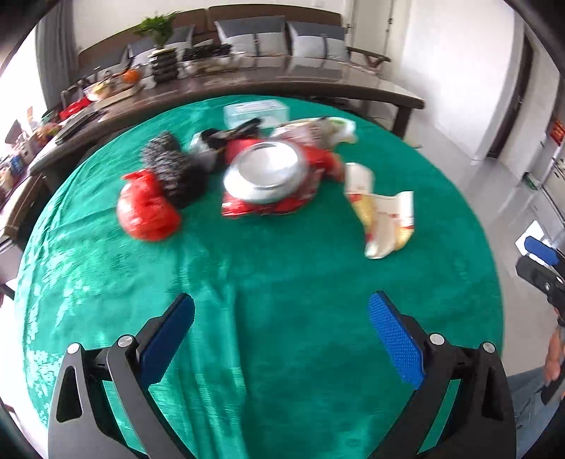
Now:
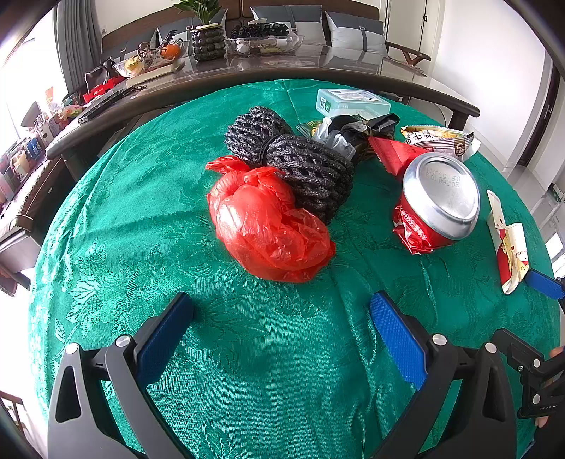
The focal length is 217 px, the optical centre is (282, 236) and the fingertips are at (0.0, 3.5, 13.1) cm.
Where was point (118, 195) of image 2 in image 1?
[79, 201]
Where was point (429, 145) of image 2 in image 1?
[288, 136]
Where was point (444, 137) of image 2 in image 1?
[304, 126]
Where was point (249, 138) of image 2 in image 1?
[149, 157]
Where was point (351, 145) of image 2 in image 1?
[213, 149]
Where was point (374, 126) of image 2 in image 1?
[236, 131]
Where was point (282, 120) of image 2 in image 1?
[171, 141]
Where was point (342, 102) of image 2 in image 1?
[236, 114]
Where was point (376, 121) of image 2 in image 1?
[239, 127]
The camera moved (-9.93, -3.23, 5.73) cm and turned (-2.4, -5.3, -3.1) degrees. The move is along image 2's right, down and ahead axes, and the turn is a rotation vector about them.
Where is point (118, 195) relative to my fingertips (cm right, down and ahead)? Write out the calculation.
In image 1: (79, 201)
Lens distortion: too large to triangulate
Depth ~ 16.5 cm
Right of the camera ~ -16.0 cm
Down from the camera ~ -4.0 cm
From the fingertips = (right, down, depth) - fingertips = (-16.0, -4.0, 16.5) - (0.0, 3.5, 13.1) = (-16.0, -7.5, 3.4) cm
Between the fingers? no
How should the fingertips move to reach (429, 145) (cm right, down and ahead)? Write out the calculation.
In image 1: (288, 136)
Lens distortion: too large to triangulate
Depth ~ 14.5 cm
Right of the camera ~ 12.9 cm
Down from the camera ~ -7.9 cm
From the fingertips = (right, down, depth) - fingertips = (12.9, -7.9, 14.5) - (0.0, 3.5, 13.1) = (12.9, -11.4, 1.4) cm
Between the fingers? no
